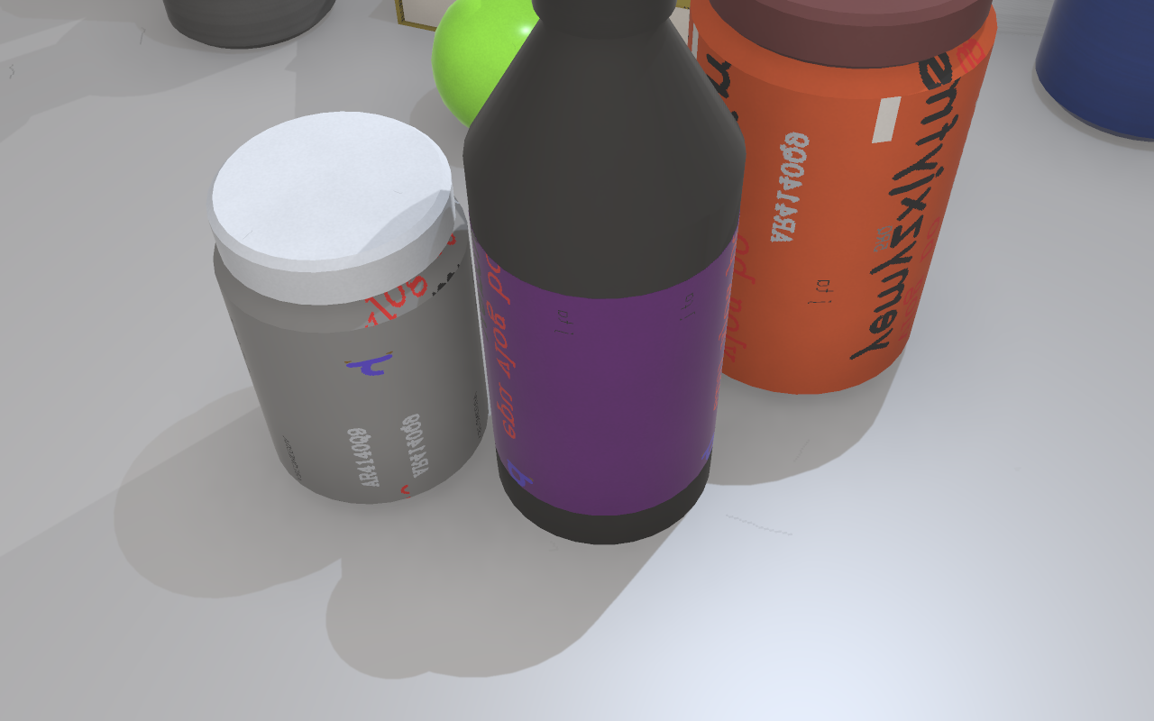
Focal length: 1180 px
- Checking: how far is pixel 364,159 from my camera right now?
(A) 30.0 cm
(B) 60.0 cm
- (A) 30.0 cm
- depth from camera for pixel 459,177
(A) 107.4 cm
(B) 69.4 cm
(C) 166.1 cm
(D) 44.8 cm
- (D) 44.8 cm
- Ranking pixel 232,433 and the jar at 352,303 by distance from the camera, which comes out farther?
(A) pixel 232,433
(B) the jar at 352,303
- (A) pixel 232,433
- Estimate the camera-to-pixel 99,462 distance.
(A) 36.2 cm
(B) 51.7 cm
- (A) 36.2 cm
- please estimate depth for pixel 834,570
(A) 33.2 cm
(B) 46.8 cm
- (A) 33.2 cm
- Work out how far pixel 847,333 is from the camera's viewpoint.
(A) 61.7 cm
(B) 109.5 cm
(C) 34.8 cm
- (C) 34.8 cm
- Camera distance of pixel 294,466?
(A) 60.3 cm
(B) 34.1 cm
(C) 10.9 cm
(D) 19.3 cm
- (B) 34.1 cm
